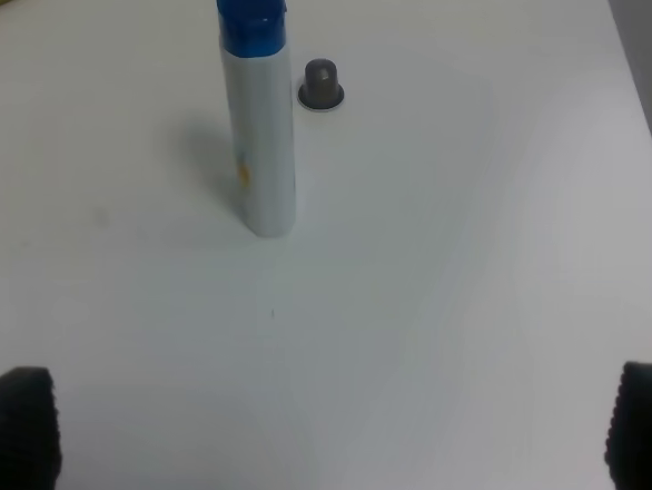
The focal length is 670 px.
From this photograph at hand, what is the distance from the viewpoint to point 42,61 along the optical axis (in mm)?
541

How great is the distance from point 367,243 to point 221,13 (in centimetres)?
18.1

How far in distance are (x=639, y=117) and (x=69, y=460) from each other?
0.46 m

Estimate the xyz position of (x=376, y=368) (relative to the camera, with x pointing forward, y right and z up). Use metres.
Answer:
(0.386, 0.029, -0.071)

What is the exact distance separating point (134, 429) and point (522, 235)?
271 millimetres

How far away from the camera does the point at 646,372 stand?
11.1 cm

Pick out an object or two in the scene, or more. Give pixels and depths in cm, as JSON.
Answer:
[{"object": "blue cap", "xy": [253, 18], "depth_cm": 31.4}, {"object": "small grey capsule", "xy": [320, 84], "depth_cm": 50.1}]

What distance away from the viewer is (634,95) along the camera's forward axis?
1.763ft

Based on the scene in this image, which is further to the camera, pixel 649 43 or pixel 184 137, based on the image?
pixel 649 43

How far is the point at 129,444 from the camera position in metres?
0.35

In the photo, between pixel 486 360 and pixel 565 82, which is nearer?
pixel 486 360

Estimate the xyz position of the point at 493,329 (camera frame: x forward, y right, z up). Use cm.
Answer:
(40.4, 10.1, -5.1)

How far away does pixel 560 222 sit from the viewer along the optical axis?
0.46 meters

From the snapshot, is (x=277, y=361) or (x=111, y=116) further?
(x=111, y=116)

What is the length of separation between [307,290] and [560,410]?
0.16 metres

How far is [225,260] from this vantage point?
0.43 metres

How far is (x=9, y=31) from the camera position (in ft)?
1.84

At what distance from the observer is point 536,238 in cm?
44.8
